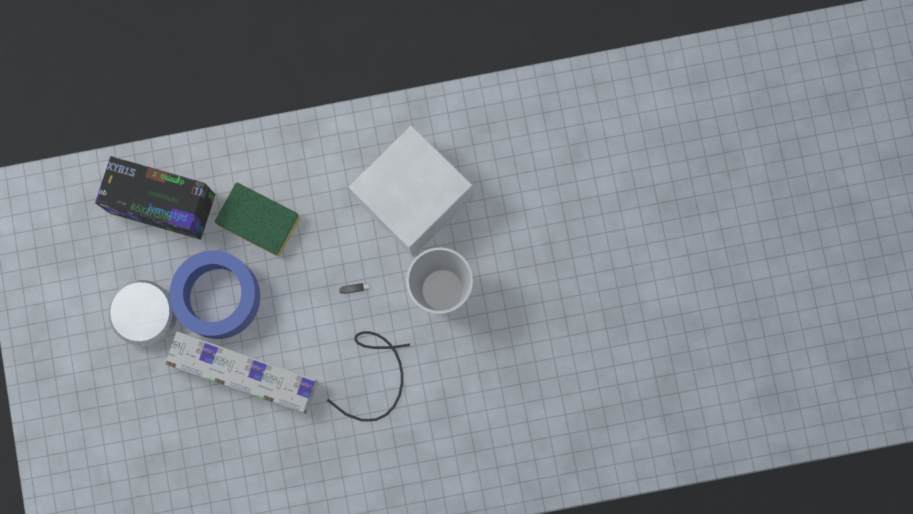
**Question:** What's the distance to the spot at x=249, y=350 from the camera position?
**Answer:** 2.08 metres

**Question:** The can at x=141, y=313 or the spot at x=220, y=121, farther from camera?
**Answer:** the spot at x=220, y=121

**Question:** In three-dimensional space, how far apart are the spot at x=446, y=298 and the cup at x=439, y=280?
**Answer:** 0.03 metres

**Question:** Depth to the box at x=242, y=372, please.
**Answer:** 2.04 metres

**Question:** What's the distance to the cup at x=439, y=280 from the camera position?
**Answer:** 2.08 metres

